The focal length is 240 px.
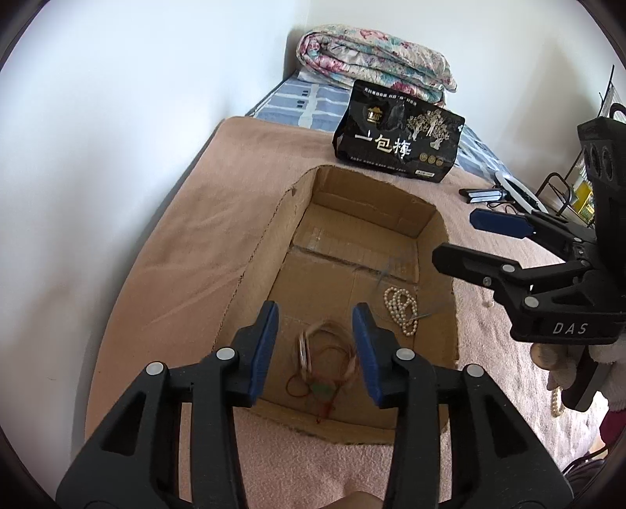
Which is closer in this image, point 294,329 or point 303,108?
point 294,329

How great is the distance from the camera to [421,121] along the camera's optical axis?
351 mm

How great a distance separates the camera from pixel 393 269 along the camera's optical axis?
265 millimetres

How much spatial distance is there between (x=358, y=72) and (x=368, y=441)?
3.654 ft

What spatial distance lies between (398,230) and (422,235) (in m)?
0.033

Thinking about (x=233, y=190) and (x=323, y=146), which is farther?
(x=323, y=146)

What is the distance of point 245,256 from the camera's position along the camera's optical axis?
250 mm

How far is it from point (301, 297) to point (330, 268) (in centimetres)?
4.6

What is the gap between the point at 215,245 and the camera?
0.250 m

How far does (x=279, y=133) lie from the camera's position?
0.433 meters

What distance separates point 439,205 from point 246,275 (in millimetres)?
362

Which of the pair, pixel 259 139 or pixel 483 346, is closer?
pixel 483 346

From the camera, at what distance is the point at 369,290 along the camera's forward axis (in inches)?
9.60

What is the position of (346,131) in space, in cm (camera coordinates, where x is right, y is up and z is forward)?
(5.3, 18.5, 35.6)

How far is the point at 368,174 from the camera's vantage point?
1.321 feet

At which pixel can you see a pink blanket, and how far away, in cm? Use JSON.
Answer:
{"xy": [188, 243], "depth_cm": 24.5}

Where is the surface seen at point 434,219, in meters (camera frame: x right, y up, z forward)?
(0.147, 0.033, 0.267)

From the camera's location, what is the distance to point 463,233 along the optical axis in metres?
0.347
